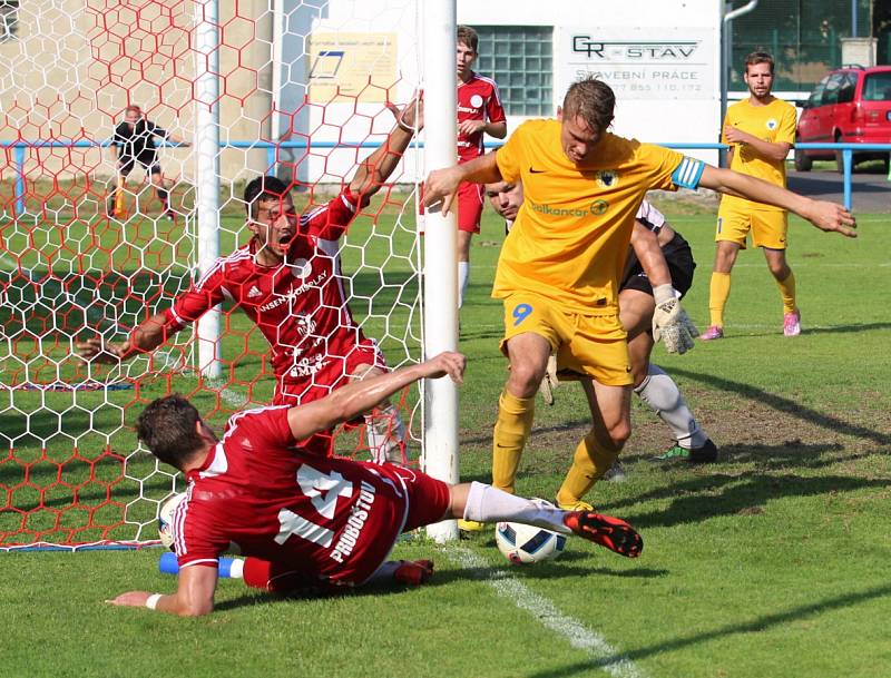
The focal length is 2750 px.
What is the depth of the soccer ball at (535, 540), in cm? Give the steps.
Opposite edges: (494, 536), (564, 548)
True span ≈ 27.3 cm
Apparent span = √((564 - 494)² + (548 - 536)²) = 71 px
Distance = focal length × true span / apparent span = 2750 × 27.3 / 71 = 1057.4 cm
